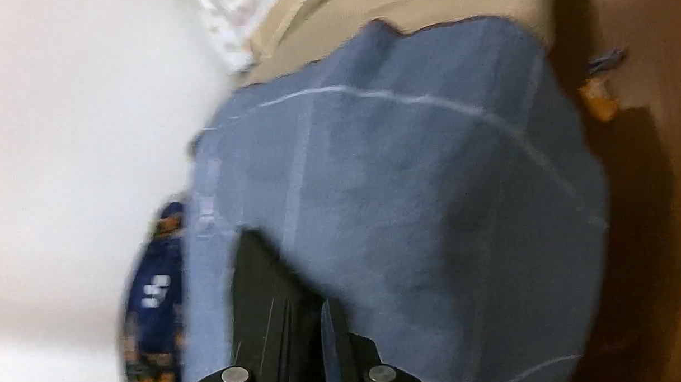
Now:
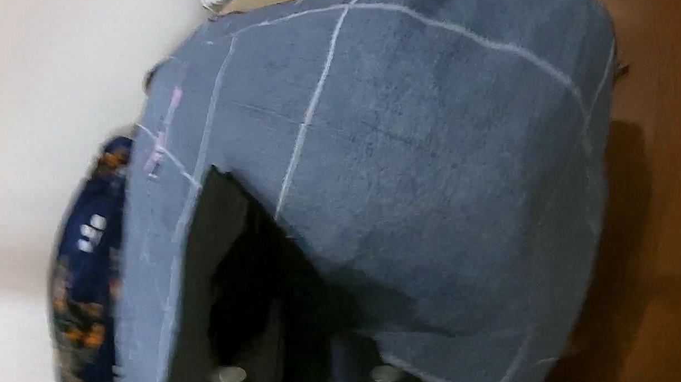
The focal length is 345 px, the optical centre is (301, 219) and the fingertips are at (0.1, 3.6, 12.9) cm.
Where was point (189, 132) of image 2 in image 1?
[229, 196]
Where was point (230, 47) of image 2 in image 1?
[247, 123]
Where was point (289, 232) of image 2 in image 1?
[295, 269]
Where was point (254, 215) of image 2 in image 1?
[271, 261]
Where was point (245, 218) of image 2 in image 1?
[266, 264]
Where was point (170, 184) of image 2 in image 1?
[219, 242]
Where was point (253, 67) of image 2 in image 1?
[261, 142]
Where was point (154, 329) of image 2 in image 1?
[213, 366]
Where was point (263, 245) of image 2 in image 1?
[281, 284]
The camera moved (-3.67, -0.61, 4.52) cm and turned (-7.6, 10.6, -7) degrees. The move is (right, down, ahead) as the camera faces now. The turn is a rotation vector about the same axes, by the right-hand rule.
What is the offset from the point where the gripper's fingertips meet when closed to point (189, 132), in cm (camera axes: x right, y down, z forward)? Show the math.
In image 1: (229, 196)
Lens distortion: too large to triangulate
Depth ≈ 26.8 cm
Right of the camera ≈ -9.2 cm
Down from the camera ≈ -7.2 cm
From the fingertips = (right, down, depth) - fingertips = (-9.2, -7.2, 26.8) - (0.1, 3.6, 12.9) = (-9.3, -10.8, 13.9) cm
Would the fingertips close on that exact spot? no
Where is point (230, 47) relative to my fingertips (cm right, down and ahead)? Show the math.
In image 1: (247, 123)
Lens distortion: too large to triangulate
Depth ≈ 22.6 cm
Right of the camera ≈ -5.2 cm
Down from the camera ≈ -12.6 cm
From the fingertips = (right, down, depth) - fingertips = (-5.2, -12.6, 22.6) - (0.1, 3.6, 12.9) = (-5.3, -16.2, 9.7) cm
Would the fingertips close on that exact spot? no
